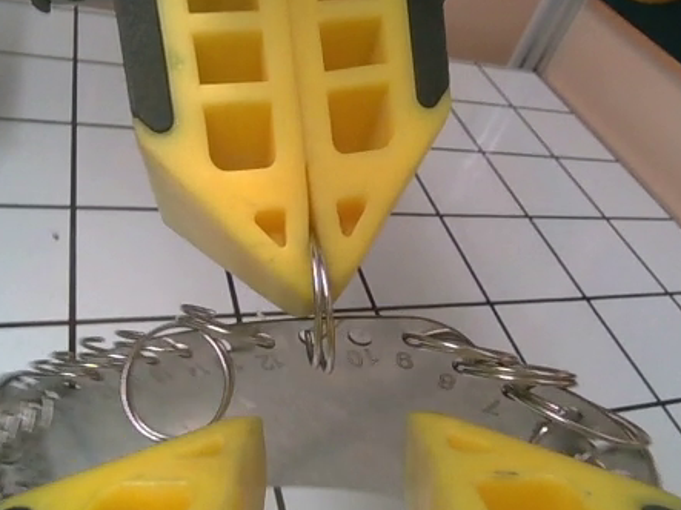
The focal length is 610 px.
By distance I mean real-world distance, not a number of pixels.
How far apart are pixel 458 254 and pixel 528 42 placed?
1.676ft

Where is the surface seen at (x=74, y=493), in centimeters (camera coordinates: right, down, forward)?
(-3.0, 2.7, 6.8)

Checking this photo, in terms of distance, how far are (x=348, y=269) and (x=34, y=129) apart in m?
0.440

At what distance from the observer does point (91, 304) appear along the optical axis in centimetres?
36.4

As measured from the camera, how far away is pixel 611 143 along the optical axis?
758mm

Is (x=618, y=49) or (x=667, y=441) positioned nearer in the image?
(x=667, y=441)

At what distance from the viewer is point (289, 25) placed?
9.5 centimetres

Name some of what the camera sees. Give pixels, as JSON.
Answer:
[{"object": "small wire ring", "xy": [320, 300]}, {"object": "ring-laden metal strip", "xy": [279, 403]}]

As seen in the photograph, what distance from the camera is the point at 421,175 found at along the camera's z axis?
1.886 ft

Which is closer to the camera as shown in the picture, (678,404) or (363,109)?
(363,109)

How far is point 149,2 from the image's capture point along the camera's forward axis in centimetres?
9.0

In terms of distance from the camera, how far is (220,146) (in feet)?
0.331

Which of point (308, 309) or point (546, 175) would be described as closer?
point (308, 309)

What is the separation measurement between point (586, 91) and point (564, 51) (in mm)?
76

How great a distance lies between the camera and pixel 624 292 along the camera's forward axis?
540mm

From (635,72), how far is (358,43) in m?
0.769

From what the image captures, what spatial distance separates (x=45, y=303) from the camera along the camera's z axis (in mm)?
355

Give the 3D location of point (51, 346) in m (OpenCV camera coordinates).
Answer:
(-0.162, 0.051, 0.338)
